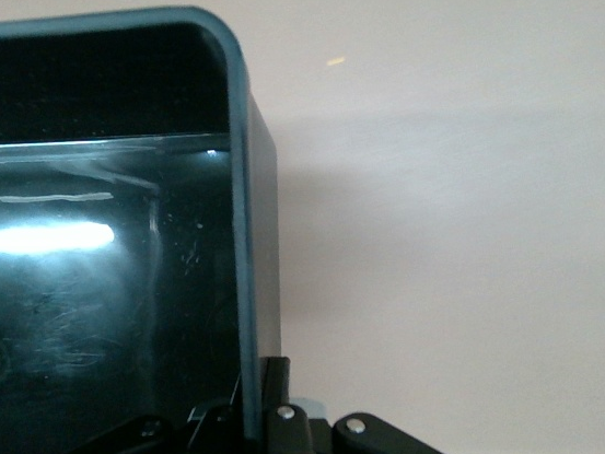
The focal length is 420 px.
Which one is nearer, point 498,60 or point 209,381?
point 209,381

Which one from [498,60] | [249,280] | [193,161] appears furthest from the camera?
[498,60]

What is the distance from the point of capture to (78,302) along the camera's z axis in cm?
21.6

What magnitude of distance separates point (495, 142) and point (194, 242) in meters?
0.233

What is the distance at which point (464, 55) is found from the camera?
308 mm

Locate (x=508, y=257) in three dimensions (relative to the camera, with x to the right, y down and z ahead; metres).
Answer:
(0.156, 0.023, 0.324)

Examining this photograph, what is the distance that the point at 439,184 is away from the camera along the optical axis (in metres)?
0.320

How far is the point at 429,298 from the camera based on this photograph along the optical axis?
332 millimetres

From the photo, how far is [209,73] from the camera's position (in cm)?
12.0

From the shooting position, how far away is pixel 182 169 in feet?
0.672

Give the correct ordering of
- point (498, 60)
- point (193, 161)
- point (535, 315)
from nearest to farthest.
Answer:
point (193, 161), point (498, 60), point (535, 315)

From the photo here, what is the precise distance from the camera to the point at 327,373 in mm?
346

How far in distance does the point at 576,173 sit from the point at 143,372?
0.321m

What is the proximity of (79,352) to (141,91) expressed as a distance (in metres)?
0.151

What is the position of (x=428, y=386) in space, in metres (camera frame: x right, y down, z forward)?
(0.101, 0.129, 0.342)

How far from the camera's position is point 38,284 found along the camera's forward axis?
21.7cm

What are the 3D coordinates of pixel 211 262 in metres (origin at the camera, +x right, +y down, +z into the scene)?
(-0.045, 0.017, 0.209)

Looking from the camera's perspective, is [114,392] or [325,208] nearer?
[114,392]

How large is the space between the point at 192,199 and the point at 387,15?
0.687ft

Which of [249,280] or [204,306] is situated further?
[204,306]

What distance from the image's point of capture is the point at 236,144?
0.099 m

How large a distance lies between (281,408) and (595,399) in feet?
1.084

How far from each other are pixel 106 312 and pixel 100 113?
0.106 meters
